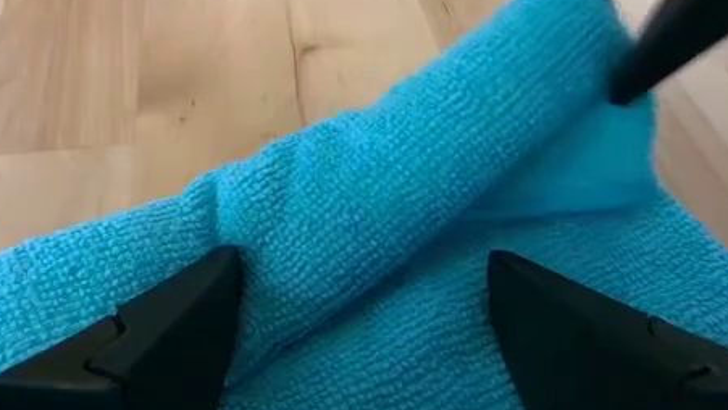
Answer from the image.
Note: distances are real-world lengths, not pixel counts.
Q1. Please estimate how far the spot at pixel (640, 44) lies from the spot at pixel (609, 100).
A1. Somewhere around 1.5 centimetres.

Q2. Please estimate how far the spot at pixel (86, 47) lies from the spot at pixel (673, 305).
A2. Somewhere around 15.8 centimetres.

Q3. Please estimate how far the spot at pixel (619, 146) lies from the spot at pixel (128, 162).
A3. Somewhere around 11.4 centimetres.

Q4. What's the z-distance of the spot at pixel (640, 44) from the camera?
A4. The spot at pixel (640, 44) sits about 10.5 centimetres away.

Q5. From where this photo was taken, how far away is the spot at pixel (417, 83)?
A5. Roughly 11.4 centimetres from the viewpoint.

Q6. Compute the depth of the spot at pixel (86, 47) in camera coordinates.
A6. I'd say 13.8 centimetres.

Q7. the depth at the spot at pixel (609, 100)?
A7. 11.7 centimetres from the camera.

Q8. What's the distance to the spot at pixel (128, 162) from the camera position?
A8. Approximately 12.1 centimetres.

